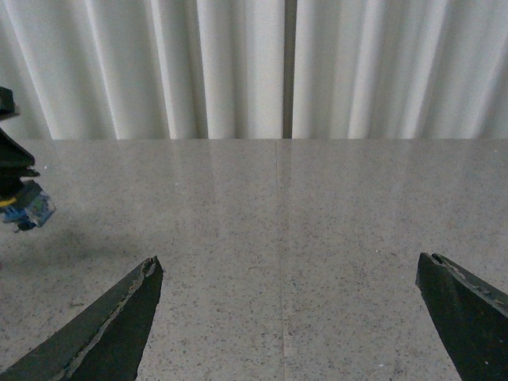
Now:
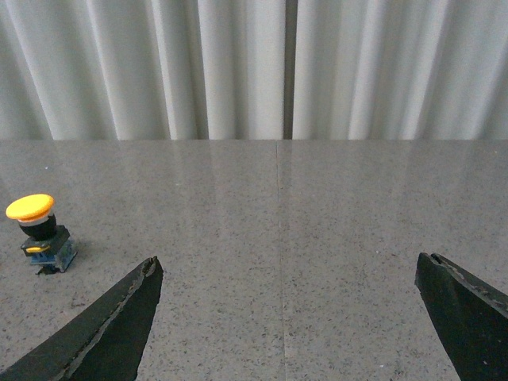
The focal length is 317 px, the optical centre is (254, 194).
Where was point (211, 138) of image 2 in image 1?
[210, 137]
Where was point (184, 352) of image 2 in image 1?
[183, 352]
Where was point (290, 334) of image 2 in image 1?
[290, 333]
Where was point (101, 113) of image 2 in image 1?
[100, 112]
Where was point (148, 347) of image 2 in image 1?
[148, 346]
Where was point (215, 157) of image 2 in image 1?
[214, 157]
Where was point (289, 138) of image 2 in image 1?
[288, 137]
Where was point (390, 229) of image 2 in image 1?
[389, 228]
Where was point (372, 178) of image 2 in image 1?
[372, 178]
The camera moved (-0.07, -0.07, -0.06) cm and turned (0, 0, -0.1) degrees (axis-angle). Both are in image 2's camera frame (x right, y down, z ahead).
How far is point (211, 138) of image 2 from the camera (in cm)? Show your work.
Same point in image 1: (210, 137)
Lens distortion: small
Without the rotation = (210, 137) rotated by (0, 0, 0.1) degrees = (210, 137)
Disparity in x = 210 - 211 = -1 px, too small to triangulate
Depth by eye ≈ 67.9 cm
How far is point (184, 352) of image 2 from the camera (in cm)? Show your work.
Same point in image 1: (183, 352)
Lens distortion: small
Without the rotation = (183, 352) rotated by (0, 0, 0.1) degrees = (183, 352)
Disparity in x = 183 - 184 = -1 px, too small to triangulate
Depth by eye ≈ 24.3 cm
